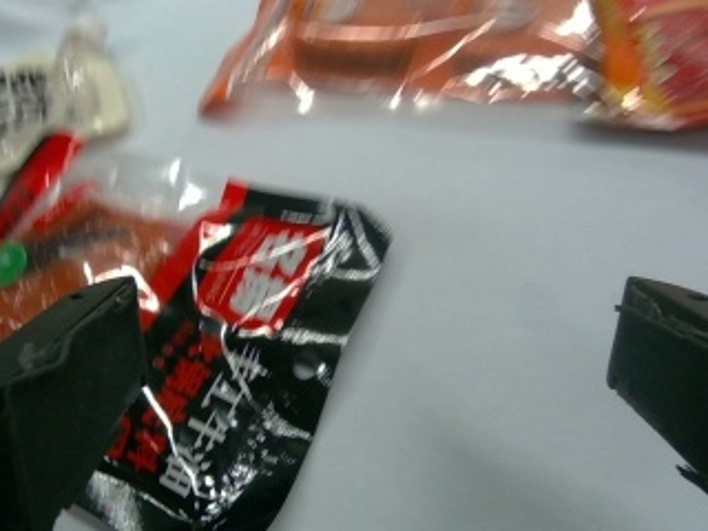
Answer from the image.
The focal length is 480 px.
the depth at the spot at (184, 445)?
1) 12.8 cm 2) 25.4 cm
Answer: 1
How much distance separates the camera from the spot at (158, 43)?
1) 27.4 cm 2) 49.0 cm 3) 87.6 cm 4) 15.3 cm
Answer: 1
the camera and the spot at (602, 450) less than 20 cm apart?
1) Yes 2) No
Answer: 1
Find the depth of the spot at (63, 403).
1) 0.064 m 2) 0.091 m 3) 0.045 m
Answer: 1
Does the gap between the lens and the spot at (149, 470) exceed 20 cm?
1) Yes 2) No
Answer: 2
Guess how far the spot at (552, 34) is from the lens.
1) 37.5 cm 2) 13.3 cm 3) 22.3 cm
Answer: 3
